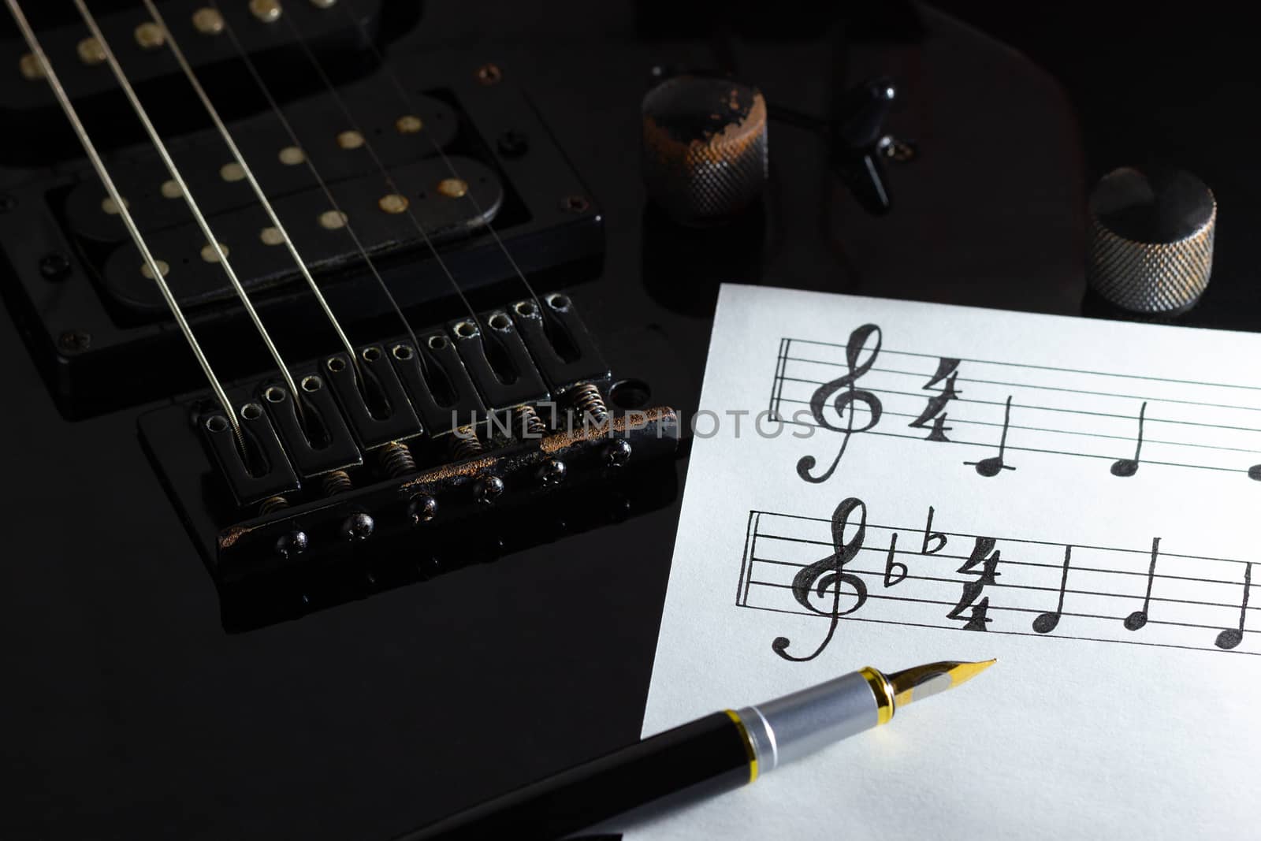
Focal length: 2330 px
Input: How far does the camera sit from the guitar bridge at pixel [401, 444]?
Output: Its depth is about 12.9 inches.
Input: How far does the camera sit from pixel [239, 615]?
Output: Its depth is about 12.6 inches.
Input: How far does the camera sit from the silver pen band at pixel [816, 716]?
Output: Its depth is about 11.8 inches.
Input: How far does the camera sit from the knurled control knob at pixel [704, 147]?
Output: Its depth is about 13.9 inches.
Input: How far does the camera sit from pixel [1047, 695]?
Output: Its depth is about 12.2 inches.
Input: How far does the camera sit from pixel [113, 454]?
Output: Its depth is about 13.4 inches.
